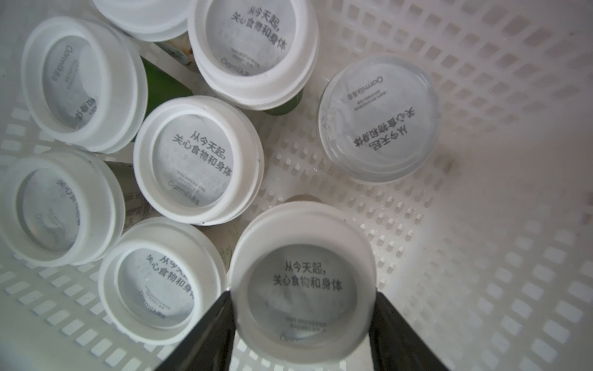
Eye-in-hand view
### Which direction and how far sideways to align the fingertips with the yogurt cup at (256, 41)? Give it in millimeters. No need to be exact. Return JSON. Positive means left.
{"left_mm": 24}

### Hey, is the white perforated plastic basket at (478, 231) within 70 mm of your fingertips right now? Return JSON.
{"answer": false}

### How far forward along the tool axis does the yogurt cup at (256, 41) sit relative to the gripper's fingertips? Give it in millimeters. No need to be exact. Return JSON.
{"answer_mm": 70}

